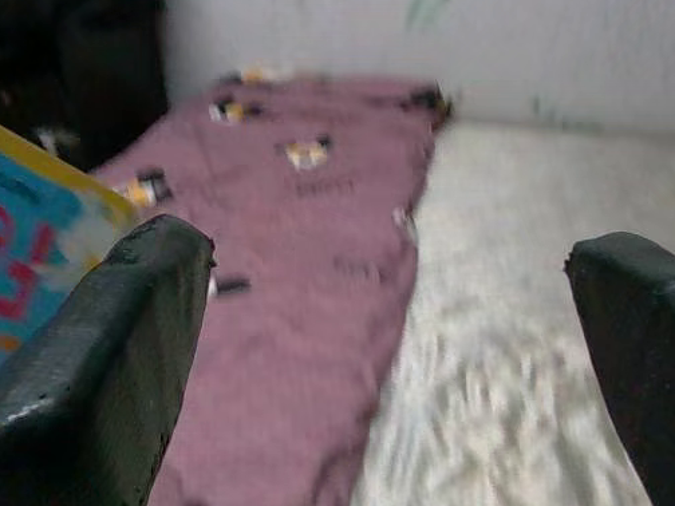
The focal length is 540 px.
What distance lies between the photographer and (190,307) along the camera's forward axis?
90 mm

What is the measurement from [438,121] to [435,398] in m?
0.81

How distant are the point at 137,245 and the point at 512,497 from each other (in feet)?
1.62

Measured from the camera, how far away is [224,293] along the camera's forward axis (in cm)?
70.7

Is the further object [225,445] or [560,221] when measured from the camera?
[560,221]

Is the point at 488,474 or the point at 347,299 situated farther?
the point at 347,299

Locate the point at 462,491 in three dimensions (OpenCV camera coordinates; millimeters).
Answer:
(111, 211, 492)

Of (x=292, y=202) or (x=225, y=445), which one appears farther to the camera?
(x=292, y=202)

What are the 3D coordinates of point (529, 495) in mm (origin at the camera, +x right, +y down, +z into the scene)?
(169, 213, 487)

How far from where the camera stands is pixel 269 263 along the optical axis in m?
0.76

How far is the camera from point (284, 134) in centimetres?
114.1

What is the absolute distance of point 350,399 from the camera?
1.791ft

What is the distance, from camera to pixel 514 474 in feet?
1.66

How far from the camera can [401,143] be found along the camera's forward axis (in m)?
1.09

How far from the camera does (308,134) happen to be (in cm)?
113.7

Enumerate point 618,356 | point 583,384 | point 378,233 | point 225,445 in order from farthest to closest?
point 378,233
point 583,384
point 225,445
point 618,356

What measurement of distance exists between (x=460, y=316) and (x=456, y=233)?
211 millimetres

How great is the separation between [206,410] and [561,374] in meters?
0.38

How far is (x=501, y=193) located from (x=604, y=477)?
1.925 feet

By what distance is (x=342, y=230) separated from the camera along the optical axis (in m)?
0.83

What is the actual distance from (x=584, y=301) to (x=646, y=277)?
0.02 m

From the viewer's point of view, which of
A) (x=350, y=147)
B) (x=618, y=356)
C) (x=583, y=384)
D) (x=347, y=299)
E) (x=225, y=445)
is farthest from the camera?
(x=350, y=147)

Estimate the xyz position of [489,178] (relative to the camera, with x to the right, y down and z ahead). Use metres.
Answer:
(0.296, -0.145, 1.051)
